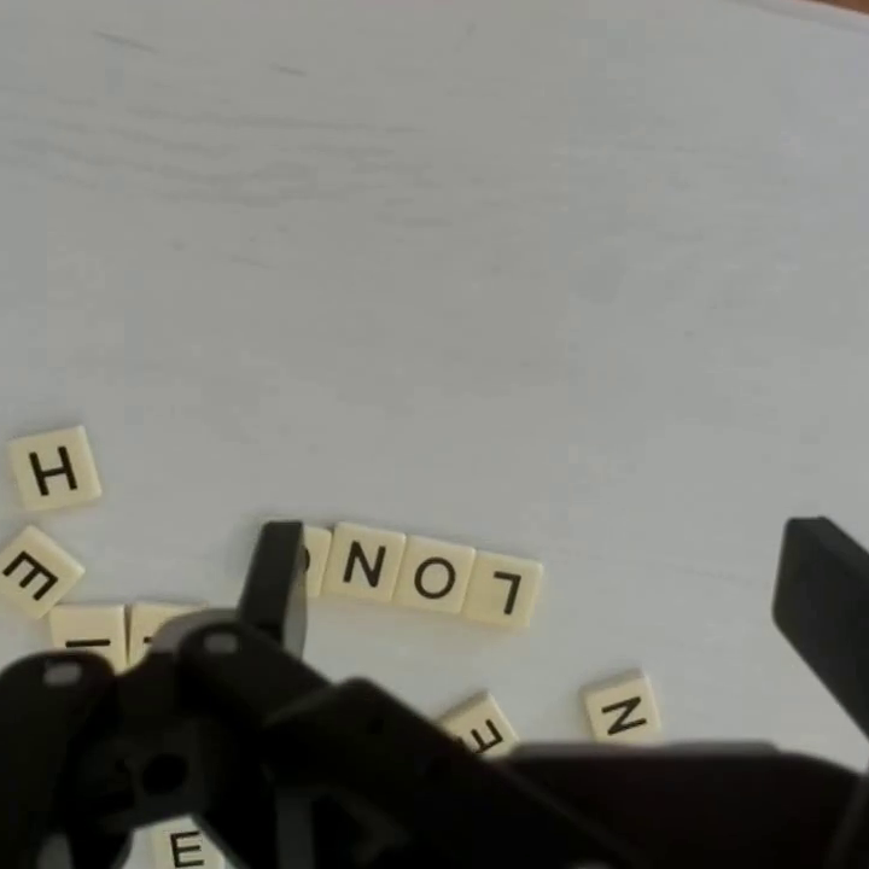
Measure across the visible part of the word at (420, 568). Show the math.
Physical size ≈ 1.9 cm
Endpoints: (414, 607), (425, 538)
Apparent size = √((425 − 414)² + (607 − 538)²) = 70 px
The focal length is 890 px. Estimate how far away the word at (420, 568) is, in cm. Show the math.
Depth = focal length × physical size ÷ apparent size = 890 × 1.9 ÷ 70 = 24.2 cm
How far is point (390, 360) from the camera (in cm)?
22.1
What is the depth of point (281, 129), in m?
0.206
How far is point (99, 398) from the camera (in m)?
0.217
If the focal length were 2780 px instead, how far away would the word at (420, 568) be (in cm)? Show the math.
Depth = focal length × physical size ÷ apparent size = 2780 × 1.9 ÷ 70 = 75.5 cm
